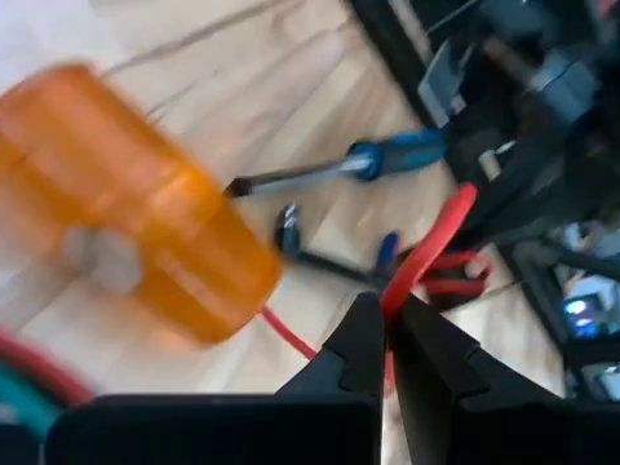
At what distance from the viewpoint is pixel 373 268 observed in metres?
0.296

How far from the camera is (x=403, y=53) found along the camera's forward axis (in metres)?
0.427

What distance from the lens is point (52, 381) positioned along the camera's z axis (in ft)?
0.435

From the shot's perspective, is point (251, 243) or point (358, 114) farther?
point (358, 114)

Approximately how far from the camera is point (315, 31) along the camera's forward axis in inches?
13.42

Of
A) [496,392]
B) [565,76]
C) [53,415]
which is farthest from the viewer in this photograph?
[565,76]

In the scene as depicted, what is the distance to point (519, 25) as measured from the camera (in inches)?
7.73

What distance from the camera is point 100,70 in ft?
0.618

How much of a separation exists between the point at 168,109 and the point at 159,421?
0.198 m

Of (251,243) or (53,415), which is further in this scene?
(251,243)

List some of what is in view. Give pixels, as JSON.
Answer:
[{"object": "red cord", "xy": [429, 246]}]

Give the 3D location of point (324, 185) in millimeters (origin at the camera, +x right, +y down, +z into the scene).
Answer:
(11, -32, 284)

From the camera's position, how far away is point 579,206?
0.581ft

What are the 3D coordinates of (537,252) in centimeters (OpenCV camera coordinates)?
(27.5, 2.4, 48.4)

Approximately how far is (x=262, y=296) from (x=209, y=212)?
0.037 meters

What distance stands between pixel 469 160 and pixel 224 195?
0.369 meters

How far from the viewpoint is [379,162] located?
29.8 centimetres

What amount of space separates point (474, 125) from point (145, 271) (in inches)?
15.69
